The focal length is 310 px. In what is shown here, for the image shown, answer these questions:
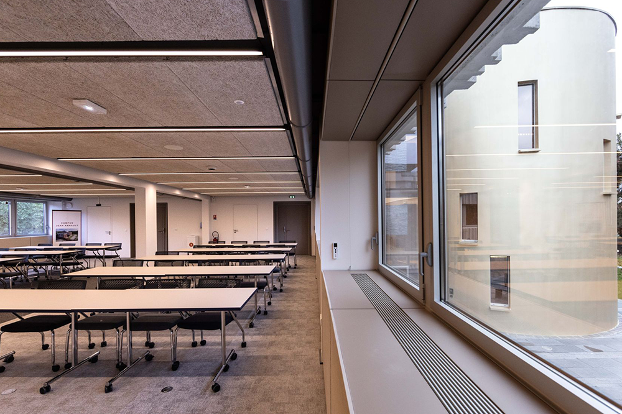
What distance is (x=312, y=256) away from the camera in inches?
546

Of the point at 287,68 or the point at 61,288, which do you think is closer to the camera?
the point at 287,68

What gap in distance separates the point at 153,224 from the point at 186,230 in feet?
18.9

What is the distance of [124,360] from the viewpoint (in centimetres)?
352

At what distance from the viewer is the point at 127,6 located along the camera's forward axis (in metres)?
1.55

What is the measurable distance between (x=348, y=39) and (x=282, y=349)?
137 inches

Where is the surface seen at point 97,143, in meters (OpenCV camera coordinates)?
(-3.20, -0.96, 4.63)

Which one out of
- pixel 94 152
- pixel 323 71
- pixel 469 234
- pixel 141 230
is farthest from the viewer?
pixel 141 230

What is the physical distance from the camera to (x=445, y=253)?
1.79m

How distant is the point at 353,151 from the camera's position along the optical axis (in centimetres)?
344

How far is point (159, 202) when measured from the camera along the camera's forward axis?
49.5ft

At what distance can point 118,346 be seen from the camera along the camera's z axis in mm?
3316

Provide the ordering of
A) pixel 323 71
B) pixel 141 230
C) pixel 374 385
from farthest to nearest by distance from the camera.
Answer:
pixel 141 230, pixel 323 71, pixel 374 385

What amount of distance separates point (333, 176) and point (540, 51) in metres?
2.43

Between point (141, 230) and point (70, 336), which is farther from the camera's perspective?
point (141, 230)

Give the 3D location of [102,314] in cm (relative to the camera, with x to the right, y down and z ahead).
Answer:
(-295, 152, 436)

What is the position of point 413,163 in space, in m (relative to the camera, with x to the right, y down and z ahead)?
(0.77, -0.33, 2.32)

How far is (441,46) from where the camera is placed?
5.05 feet

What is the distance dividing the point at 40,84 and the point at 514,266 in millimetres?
3545

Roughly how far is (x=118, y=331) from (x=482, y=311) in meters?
3.69

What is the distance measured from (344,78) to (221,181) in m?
7.95

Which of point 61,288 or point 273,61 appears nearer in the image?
point 273,61

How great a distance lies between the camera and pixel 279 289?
7.08 meters
